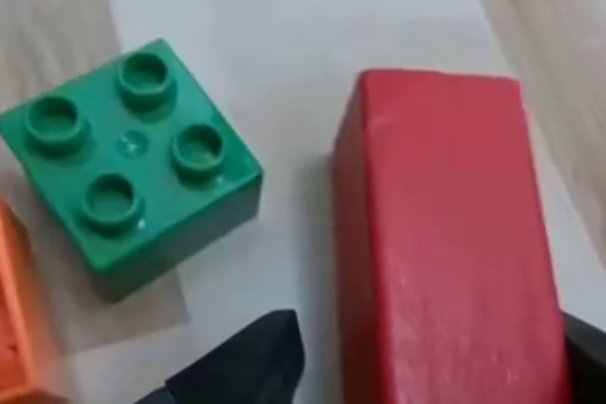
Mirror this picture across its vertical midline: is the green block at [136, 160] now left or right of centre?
right
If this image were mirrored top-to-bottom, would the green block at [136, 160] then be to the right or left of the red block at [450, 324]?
left
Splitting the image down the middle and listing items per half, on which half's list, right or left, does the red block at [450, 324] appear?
right
